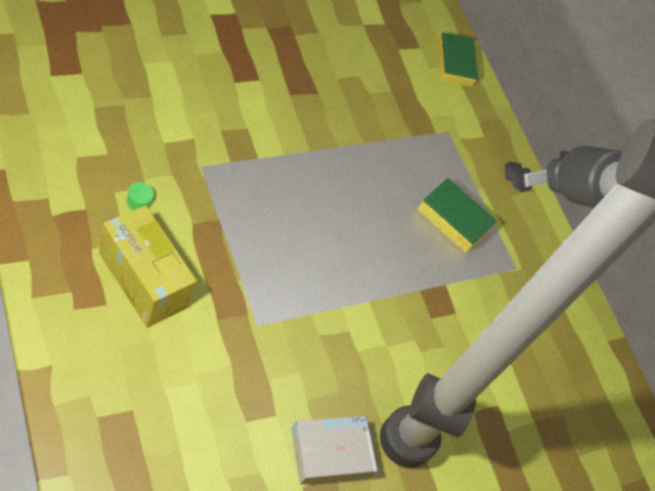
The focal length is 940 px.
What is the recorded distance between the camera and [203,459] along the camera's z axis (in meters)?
1.136

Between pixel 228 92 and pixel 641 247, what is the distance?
1332 millimetres

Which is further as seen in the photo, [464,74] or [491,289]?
[464,74]

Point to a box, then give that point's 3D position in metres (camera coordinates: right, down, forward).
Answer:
[146, 266], at (-0.224, 0.026, 1.162)

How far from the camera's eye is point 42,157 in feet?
4.236

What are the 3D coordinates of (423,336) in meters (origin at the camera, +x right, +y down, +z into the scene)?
(0.134, 0.127, 1.314)

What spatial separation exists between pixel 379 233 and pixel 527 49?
1.430m

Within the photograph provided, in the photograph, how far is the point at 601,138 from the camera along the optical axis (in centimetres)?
251.9

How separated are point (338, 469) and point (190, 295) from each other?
28.6 cm

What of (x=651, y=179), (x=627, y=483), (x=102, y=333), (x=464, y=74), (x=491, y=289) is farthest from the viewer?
(x=464, y=74)

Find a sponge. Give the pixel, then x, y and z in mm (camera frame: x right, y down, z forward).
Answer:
(457,59), at (220, -313, 1585)

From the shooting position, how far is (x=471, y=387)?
103.2 centimetres

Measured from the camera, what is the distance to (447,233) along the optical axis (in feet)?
4.625

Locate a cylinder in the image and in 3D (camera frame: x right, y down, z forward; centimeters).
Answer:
(139, 195), at (-25.5, -6.7, 127.5)

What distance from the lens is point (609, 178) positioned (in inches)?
39.00

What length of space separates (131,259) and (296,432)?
0.296 meters

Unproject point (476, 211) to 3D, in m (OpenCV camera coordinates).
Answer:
(0.225, -0.052, 1.417)

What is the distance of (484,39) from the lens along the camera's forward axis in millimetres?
2593

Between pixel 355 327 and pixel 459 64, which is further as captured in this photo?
pixel 459 64

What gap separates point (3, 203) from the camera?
4.064 ft
